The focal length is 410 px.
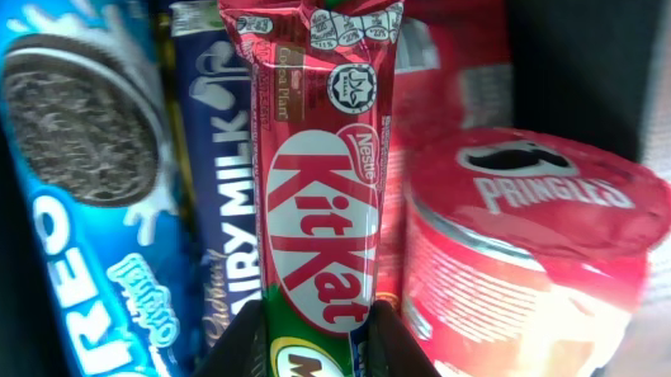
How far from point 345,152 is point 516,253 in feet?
0.165

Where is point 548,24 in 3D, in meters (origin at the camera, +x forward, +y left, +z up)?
(0.150, -0.077, 0.059)

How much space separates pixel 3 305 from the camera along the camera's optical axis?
10.9cm

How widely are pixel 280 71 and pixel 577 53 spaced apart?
0.113 metres

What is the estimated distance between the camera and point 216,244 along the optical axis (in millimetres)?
124

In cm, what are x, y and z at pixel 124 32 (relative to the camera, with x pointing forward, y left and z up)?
(10.5, 5.6, 4.2)

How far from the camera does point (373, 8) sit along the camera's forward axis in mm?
78

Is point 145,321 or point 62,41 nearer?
point 62,41

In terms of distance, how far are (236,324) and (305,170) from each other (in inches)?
1.27

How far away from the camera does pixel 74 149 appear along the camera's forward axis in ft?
0.345

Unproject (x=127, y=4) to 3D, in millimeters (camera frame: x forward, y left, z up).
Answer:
(106, 56, 49)

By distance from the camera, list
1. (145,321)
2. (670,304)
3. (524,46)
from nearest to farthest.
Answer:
1. (145,321)
2. (524,46)
3. (670,304)

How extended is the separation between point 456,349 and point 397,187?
5.3cm

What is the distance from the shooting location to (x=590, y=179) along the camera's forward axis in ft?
0.375

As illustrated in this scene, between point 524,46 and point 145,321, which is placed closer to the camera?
point 145,321

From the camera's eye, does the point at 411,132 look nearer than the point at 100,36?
No

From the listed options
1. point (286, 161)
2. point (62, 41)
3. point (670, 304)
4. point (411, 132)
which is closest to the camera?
point (286, 161)

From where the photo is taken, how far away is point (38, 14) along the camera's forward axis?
96 mm

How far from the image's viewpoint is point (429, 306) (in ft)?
0.407

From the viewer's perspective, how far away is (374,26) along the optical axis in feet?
0.252

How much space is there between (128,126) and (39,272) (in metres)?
0.057

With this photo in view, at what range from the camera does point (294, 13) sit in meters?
0.075
